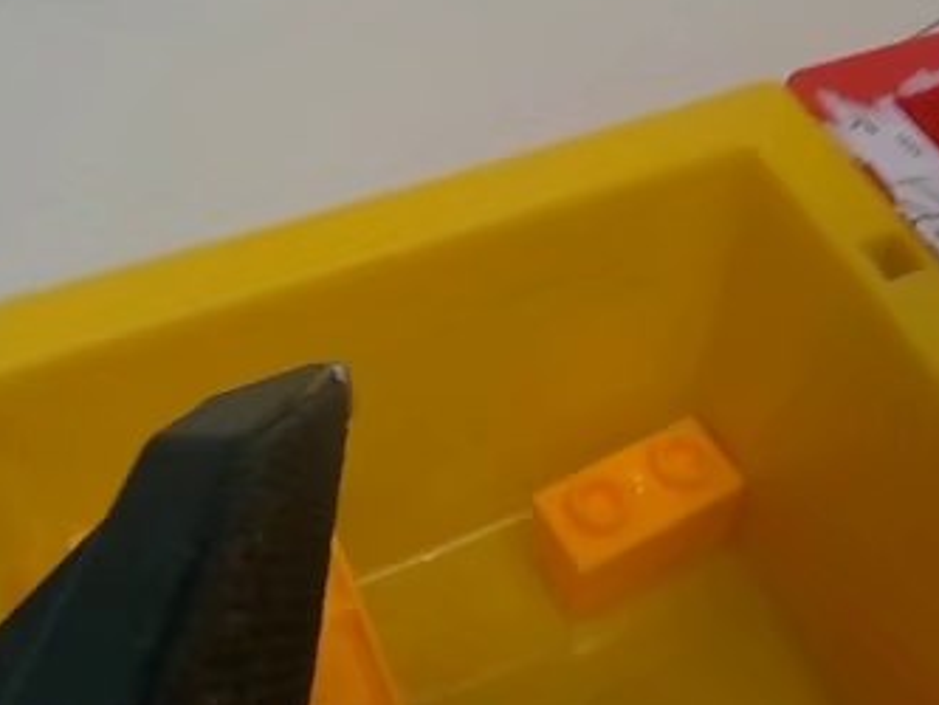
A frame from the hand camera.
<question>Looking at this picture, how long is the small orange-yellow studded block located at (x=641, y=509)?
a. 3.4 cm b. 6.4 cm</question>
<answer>a. 3.4 cm</answer>
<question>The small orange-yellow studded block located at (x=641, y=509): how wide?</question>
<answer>2.0 cm</answer>
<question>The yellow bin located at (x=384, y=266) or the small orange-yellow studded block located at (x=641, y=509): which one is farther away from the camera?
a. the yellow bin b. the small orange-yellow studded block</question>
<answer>b. the small orange-yellow studded block</answer>
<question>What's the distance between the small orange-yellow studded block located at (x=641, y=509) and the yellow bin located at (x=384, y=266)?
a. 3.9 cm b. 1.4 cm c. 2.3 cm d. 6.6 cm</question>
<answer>d. 6.6 cm</answer>
